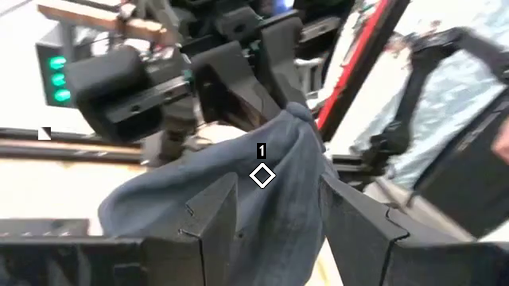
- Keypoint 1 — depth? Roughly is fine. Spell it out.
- one hundred twenty-nine millimetres
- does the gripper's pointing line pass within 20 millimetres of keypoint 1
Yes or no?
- yes
